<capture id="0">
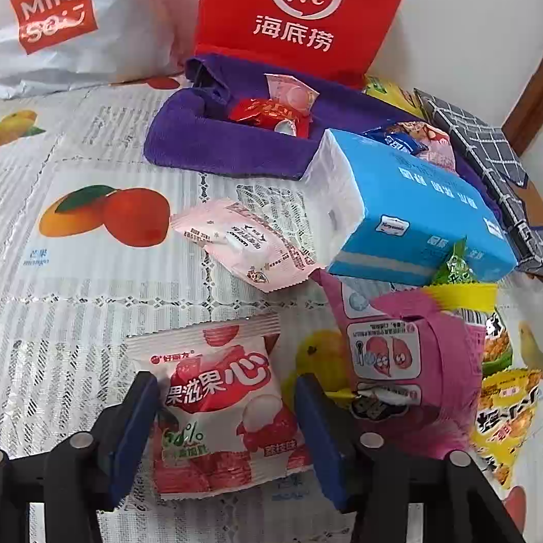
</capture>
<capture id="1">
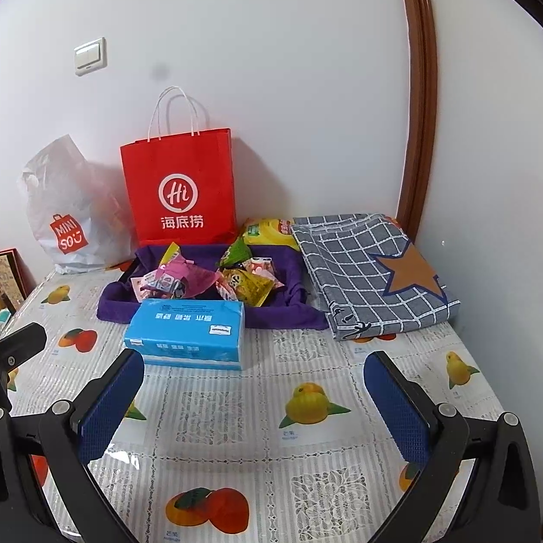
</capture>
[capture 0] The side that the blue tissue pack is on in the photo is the right.
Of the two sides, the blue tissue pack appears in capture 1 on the left.
